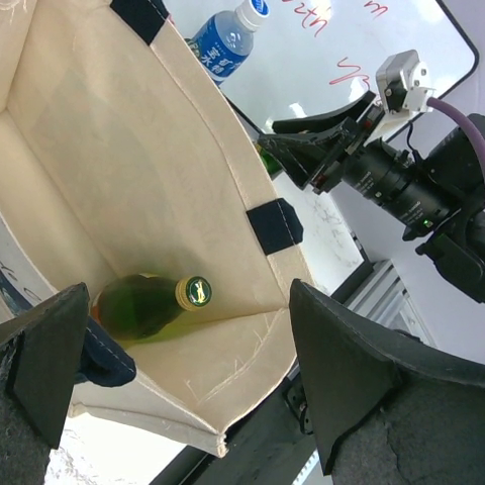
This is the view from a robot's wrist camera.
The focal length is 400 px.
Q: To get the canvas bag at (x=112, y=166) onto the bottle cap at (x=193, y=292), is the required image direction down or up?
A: Down
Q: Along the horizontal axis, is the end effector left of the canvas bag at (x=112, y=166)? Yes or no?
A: No
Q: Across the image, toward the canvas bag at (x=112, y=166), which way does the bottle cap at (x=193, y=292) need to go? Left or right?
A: Left
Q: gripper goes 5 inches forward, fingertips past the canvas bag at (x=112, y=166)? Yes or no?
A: No
